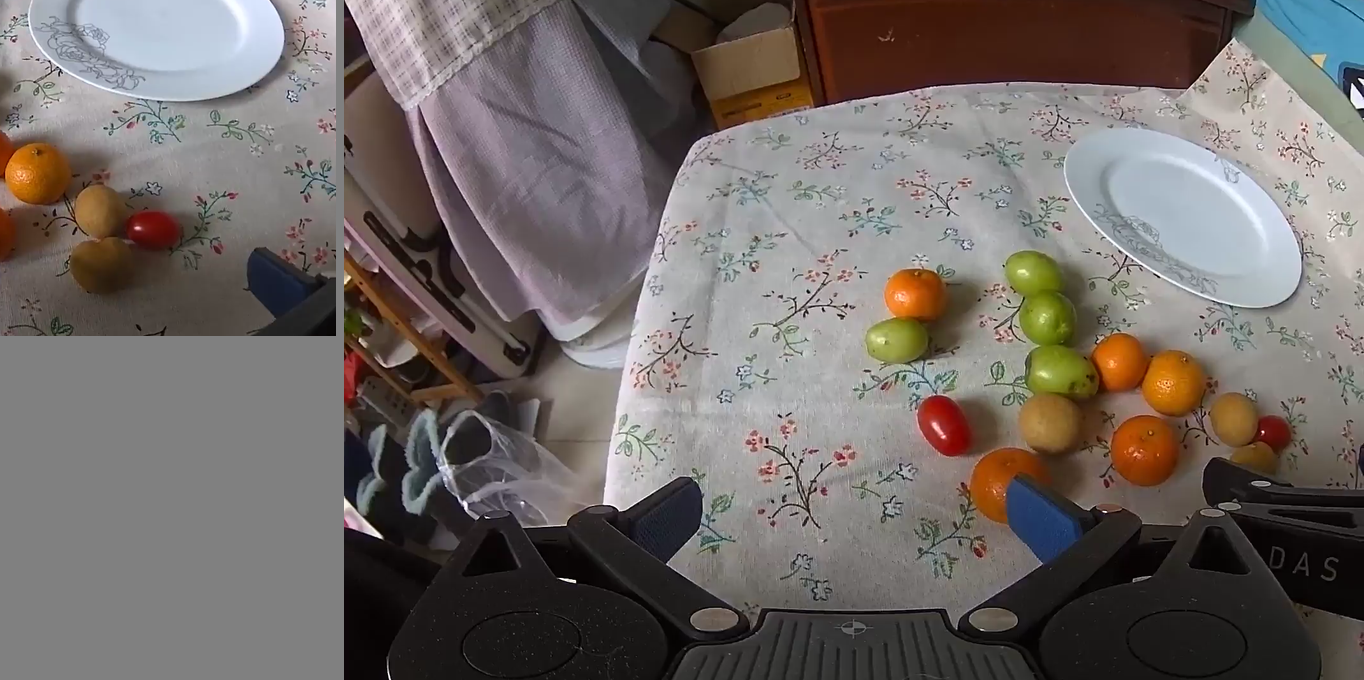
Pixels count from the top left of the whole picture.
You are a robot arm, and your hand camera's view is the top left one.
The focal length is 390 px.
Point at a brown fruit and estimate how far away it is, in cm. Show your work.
Location: (103, 263)
Endpoints: (70, 271), (132, 261)
Size in pixels = sqrt((132 - 70)^2 + (271 - 261)^2) = 63 px
True size: about 3.0 cm
Distance from the camera = focal length * true size / size in pixels = 390 * 3.0 / 63 = 18.6 cm
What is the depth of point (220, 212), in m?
0.213
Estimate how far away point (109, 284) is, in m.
0.174
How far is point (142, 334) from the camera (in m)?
0.174
